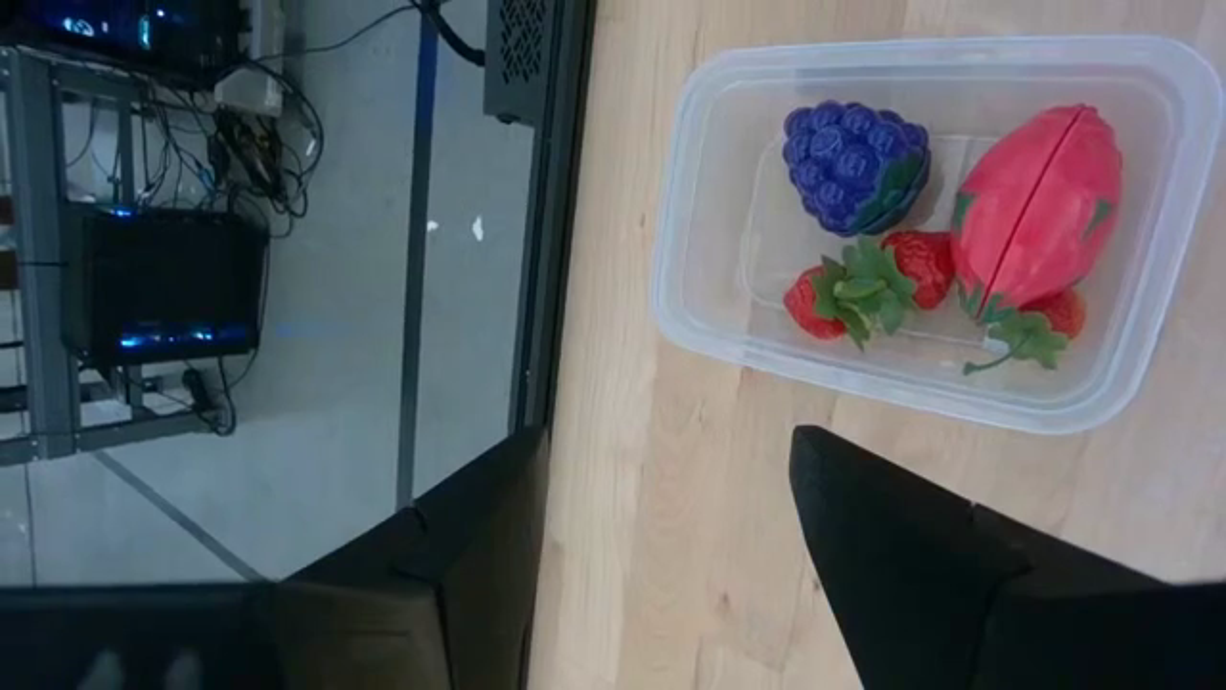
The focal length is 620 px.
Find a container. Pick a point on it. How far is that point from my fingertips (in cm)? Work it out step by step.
Where the fingertips would meet: at (675, 459), depth ≈ 11.0 cm
Container: at (715, 344), depth ≈ 25.7 cm
Forward = object depth - fingertip depth = 25.7 - 11.0 = 14.7 cm
Right of the fingertips ≈ 3.0 cm
Down from the fingertips ≈ -2.2 cm
Distance = √(forward² + right² + down²) = √(14.7² + 3.0² + (-2.2)²) = 15.2 cm
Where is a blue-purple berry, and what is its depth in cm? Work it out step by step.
Location: (855, 163)
Edges: (788, 168), (928, 168)
Size in the image = 928 - 788 = 140 px
True size ≈ 5.0 cm
Distance = focal length × true size / size in the image = 620 × 5.0 / 140 = 22.1 cm
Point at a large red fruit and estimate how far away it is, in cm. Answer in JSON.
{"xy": [1039, 202], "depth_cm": 19.6}
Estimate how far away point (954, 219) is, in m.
0.220
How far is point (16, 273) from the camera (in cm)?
188.2
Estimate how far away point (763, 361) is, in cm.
24.7
